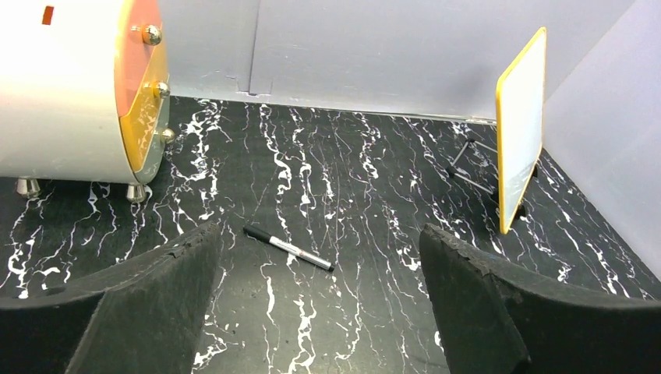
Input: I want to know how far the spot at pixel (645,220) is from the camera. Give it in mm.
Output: ~693 mm
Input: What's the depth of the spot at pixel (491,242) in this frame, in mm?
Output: ~597 mm
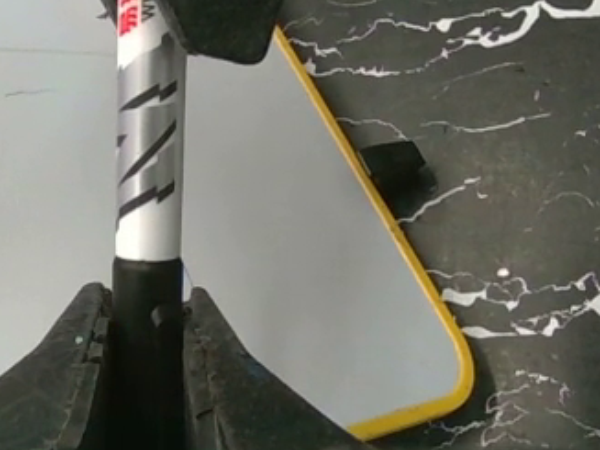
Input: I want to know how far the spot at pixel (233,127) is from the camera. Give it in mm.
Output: ~334 mm
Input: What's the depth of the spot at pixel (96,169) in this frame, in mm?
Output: ~282 mm
